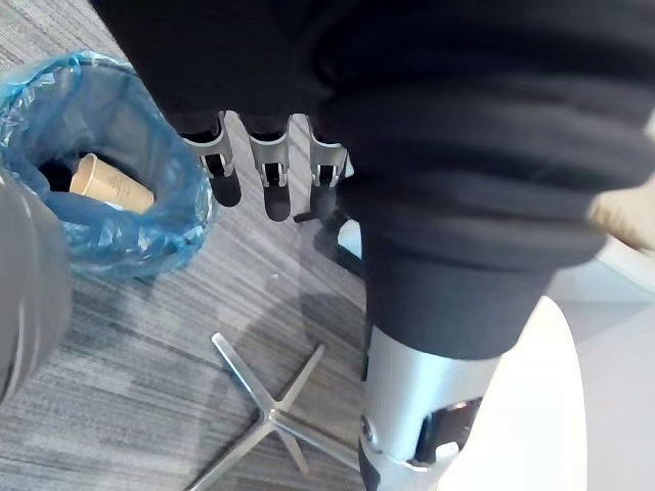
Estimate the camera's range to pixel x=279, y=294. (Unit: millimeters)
approx. 756 mm
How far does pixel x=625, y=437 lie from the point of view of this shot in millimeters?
approx. 680 mm
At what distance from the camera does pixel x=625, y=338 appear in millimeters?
approx. 782 mm
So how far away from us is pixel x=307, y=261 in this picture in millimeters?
approx. 818 mm
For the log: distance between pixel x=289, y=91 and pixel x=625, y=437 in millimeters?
approx. 998 mm
